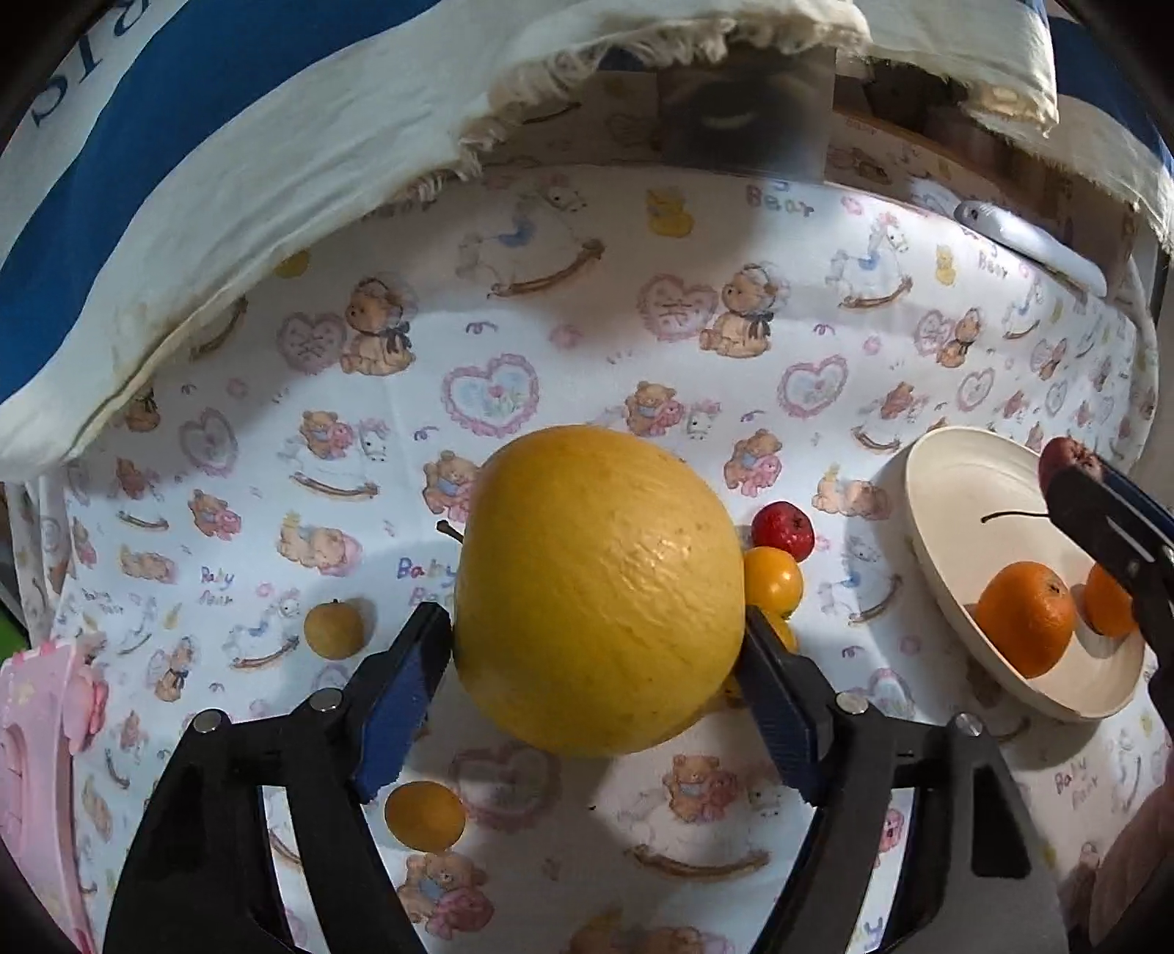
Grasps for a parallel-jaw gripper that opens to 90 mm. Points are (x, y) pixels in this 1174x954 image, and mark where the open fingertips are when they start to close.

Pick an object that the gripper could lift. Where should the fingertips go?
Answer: [[296, 628], [394, 655]]

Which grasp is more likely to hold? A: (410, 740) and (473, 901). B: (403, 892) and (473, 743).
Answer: A

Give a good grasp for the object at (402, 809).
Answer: [[401, 754], [475, 886]]

